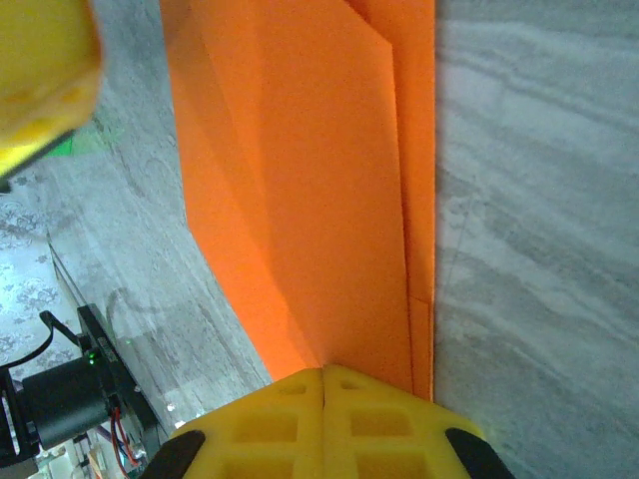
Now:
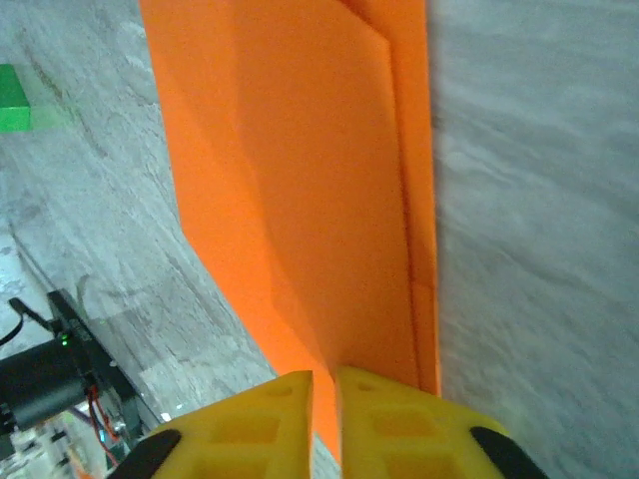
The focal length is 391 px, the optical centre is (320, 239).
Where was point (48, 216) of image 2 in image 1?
[83, 236]
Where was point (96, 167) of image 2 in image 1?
[132, 203]
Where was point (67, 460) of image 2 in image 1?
[86, 462]
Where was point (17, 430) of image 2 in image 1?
[41, 450]
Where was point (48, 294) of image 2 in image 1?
[78, 309]
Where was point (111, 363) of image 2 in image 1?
[135, 388]
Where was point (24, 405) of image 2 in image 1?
[49, 423]
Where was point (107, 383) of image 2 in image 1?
[130, 408]
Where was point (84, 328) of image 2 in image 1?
[111, 348]
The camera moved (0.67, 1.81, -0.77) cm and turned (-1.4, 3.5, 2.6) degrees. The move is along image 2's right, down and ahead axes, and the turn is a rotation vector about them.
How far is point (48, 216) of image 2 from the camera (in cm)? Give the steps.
Match in image 1: (83, 236)
Lens distortion: small
With the camera's turn undone = (83, 236) rotated by (1.4, -3.5, -2.6) degrees = (49, 238)
Parallax in y = 238 - 216 = 22 px
Pixels from centre = 238 - 239 = -1 px
Depth = (focal length * move down - pixels from centre * move ahead) / parallax = (391 * 1.81 - (-1) * (-0.77)) / 22 = (707.71 - 0.77) / 22 = 706.94 / 22 = 32.1 cm
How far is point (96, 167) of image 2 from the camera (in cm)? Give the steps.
Match in image 1: (132, 203)
Lens distortion: small
With the camera's turn undone = (132, 203) rotated by (1.4, -3.5, -2.6) degrees = (99, 201)
Parallax in y = 201 - 167 = 34 px
Pixels from centre = 201 - 239 = -38 px
Depth = (focal length * move down - pixels from centre * move ahead) / parallax = (391 * 1.81 - (-38) * (-0.77)) / 34 = (707.71 - 29.26) / 34 = 678.45 / 34 = 20.0 cm
